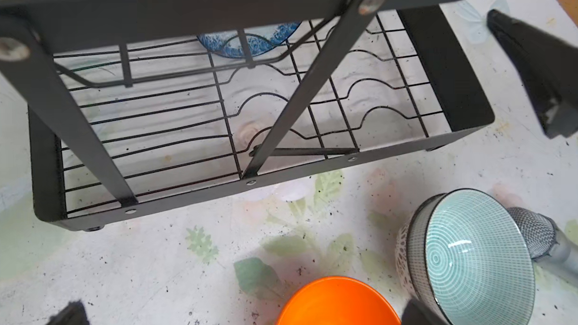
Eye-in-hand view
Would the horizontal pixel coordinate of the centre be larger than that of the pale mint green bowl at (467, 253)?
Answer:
No.
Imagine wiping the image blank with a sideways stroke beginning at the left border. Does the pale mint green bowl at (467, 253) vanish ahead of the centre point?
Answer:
No.
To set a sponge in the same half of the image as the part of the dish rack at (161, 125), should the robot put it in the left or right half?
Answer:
Left.
